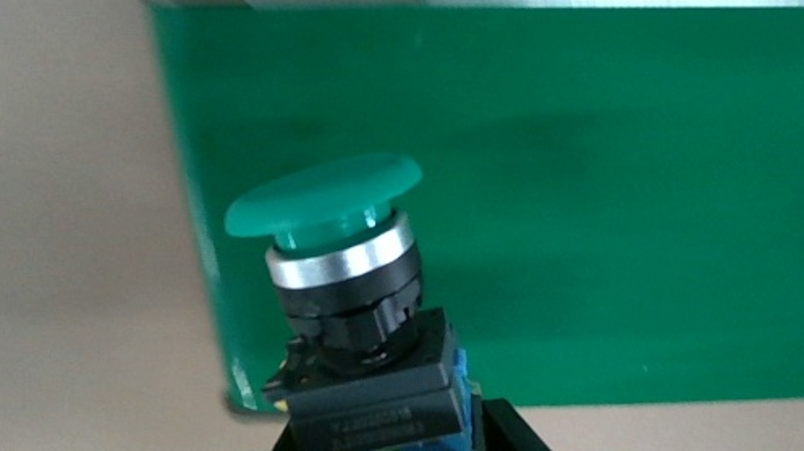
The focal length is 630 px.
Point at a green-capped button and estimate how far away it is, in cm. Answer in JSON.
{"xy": [314, 207], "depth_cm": 11.2}
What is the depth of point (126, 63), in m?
0.244
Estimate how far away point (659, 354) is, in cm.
22.4
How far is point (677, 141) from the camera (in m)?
0.191
